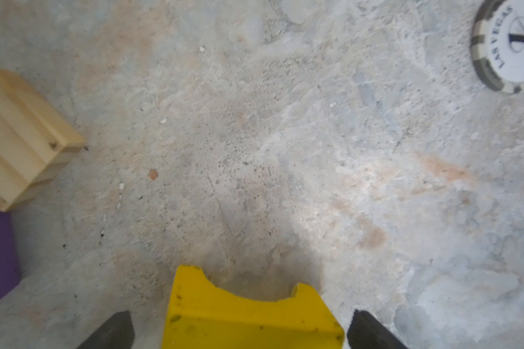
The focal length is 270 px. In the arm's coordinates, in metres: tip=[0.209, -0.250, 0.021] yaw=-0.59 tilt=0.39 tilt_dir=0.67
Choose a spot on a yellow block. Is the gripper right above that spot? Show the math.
Yellow block: at (242, 346)
Going straight down, the gripper lands at: (239, 327)
Error right in the picture ≈ -0.001 m
Error up in the picture ≈ 0.001 m
Picture right, in the arm's axes = (cos(yaw), sin(yaw)) = (cos(-0.59), sin(-0.59)) = (0.831, -0.556)
Picture up, in the arm's axes = (-sin(yaw), cos(yaw)) = (0.556, 0.831)
Move = error right × picture right + error up × picture up = -0.001 × (0.831, -0.556) + 0.001 × (0.556, 0.831) = (0.000, 0.001) m
New position = tip + move = (0.209, -0.250) + (0.000, 0.001) = (0.209, -0.249) m
Length of the move = √(0.000² + 0.001²) = 0.001 m
Lined up (within 0.02 m)? 0.001 < 0.02, so yes
